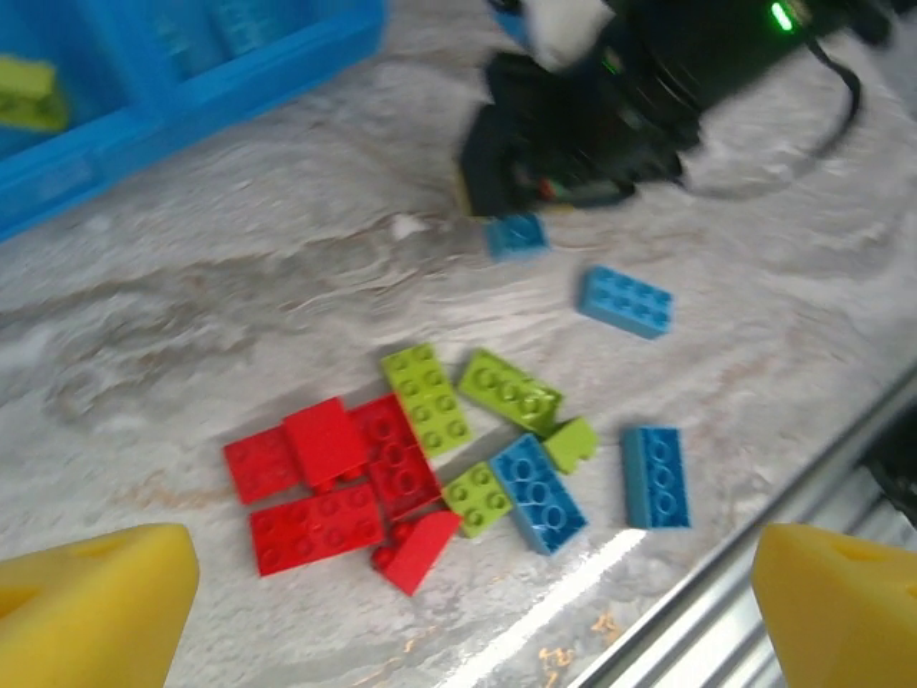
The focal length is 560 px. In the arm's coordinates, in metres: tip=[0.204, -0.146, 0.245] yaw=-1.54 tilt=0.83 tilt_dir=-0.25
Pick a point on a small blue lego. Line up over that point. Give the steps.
Small blue lego: at (516, 232)
Where the gripper would land: (352, 546)
Error right in the picture ~ 0.089 m
Error up in the picture ~ 0.189 m
Picture right, in the arm's axes = (cos(yaw), sin(yaw)) = (cos(-1.54), sin(-1.54)) = (0.031, -1.000)
Picture up, in the arm's axes = (-sin(yaw), cos(yaw)) = (1.000, 0.031)
Move = error right * picture right + error up * picture up = 0.089 * (0.031, -1.000) + 0.189 * (1.000, 0.031) = (0.192, -0.083) m
Goal = tip + move = (0.204, -0.146) + (0.192, -0.083) = (0.396, -0.229) m
Distance to move = sqrt(0.192**2 + (-0.083)**2) = 0.209 m
Lined up to begin with (within 0.02 m)? 0.209 >= 0.02, so no
